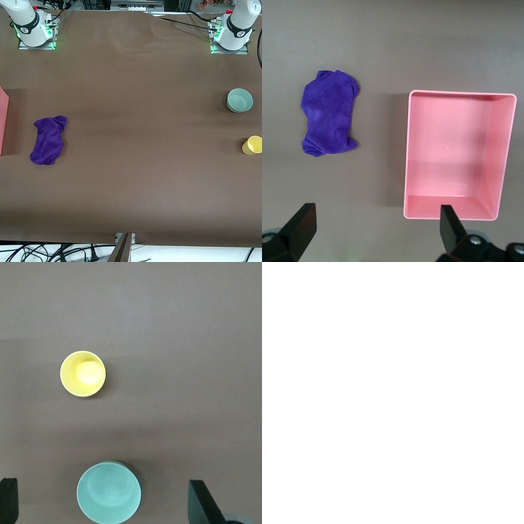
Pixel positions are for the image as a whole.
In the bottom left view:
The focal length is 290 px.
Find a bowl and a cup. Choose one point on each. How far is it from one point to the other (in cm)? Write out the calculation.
Bowl: at (108, 493), depth ≈ 58.3 cm
Cup: at (83, 374), depth ≈ 56.3 cm
Gap across the image ≈ 24.6 cm
Depth gap = 58.3 − 56.3 = 2.0 cm
Total distance = √(gap across the image² + depth gap²) = √(24.6² + 2.0²) = 24.7 cm
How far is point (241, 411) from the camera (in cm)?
56.8
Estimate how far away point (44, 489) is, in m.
0.592
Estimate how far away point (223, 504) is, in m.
0.583
